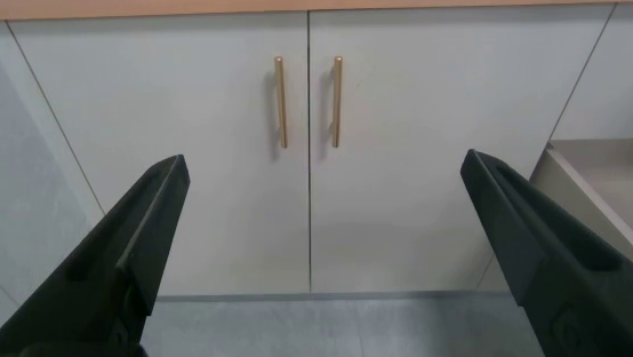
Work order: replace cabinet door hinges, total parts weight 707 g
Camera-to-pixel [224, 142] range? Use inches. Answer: 22.2 inches from the camera.
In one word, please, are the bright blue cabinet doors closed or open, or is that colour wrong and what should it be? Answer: White
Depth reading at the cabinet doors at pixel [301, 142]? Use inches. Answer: 22.6 inches or so.
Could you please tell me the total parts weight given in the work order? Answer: 707 g
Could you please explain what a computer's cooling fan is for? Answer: It moves air through the computer to carry heat away from its components.
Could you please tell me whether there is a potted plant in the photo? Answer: No, there isn't.
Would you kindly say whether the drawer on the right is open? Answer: Yes, it is open.
